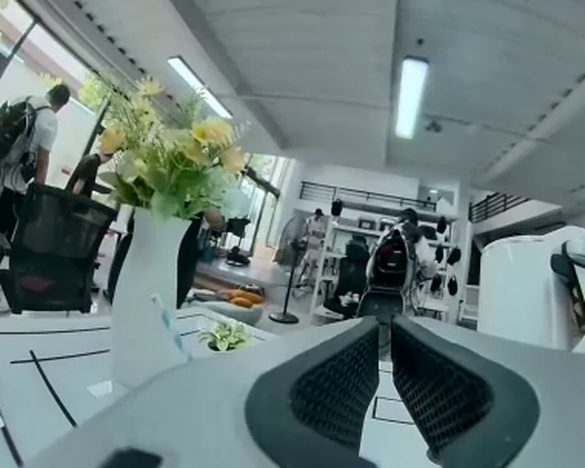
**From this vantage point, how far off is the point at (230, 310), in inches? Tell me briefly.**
The distance from the camera to the point at (230, 310) is 91.4 in.

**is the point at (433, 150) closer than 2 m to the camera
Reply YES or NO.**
NO

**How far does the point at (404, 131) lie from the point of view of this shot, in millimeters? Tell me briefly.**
The distance between the lens and the point at (404, 131) is 2232 mm.

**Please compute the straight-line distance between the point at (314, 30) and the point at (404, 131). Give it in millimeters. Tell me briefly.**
Going straight from the point at (314, 30) to the point at (404, 131) covers 1435 mm.

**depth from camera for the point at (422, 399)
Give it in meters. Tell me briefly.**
The depth of the point at (422, 399) is 0.096 m.

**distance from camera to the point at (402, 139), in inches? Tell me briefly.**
The camera sees the point at (402, 139) at a depth of 118.3 in.

